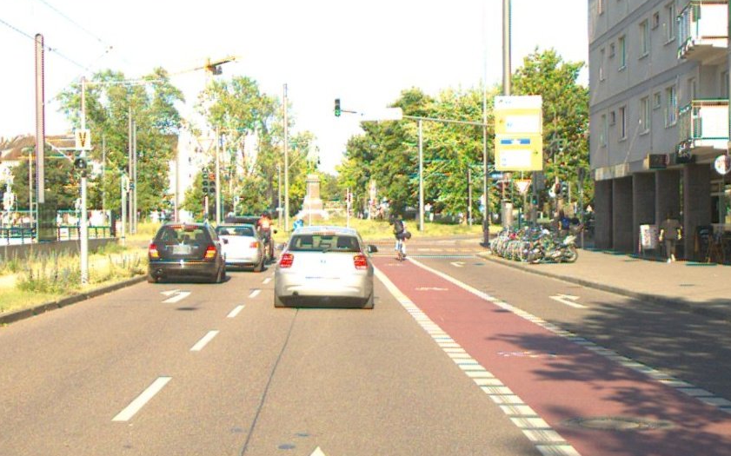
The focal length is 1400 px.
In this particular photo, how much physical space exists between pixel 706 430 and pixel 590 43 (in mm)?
56139

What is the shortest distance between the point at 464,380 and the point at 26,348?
559 cm

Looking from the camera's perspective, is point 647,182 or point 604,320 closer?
point 604,320

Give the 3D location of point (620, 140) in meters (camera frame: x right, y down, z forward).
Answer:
(10.63, -3.51, 58.53)

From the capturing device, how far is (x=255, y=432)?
10009 millimetres

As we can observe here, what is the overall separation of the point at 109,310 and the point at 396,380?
11109mm

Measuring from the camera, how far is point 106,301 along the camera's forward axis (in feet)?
86.9

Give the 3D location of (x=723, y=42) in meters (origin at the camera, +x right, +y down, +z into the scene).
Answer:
(11.21, -5.53, 43.77)

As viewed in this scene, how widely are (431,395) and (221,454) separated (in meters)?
3.74

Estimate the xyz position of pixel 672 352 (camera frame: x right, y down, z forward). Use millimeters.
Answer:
(3858, 1487, 17643)

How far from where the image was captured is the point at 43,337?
1818 centimetres

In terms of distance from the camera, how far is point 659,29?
50.7m

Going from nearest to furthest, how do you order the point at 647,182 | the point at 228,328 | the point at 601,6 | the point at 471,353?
1. the point at 471,353
2. the point at 228,328
3. the point at 647,182
4. the point at 601,6

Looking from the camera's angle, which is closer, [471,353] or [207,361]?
[207,361]

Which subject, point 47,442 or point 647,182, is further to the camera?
point 647,182

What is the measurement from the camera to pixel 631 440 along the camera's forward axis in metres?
10.0

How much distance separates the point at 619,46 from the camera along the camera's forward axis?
2307 inches

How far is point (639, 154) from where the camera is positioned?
5467 cm

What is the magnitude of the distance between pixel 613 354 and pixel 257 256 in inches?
1004

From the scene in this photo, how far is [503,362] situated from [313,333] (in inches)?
175

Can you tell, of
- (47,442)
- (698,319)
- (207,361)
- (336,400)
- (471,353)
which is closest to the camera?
(47,442)

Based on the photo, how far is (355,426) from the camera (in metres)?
10.4

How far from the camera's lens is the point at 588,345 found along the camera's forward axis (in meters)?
18.4
